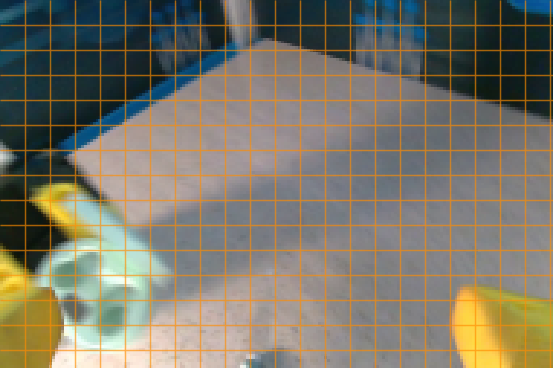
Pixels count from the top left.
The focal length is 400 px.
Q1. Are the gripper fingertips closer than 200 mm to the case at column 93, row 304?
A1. Yes.

